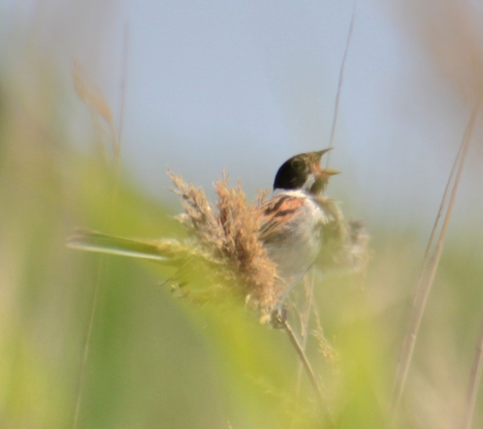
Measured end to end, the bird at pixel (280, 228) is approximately 14.5 cm.
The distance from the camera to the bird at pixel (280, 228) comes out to 49.0 cm.
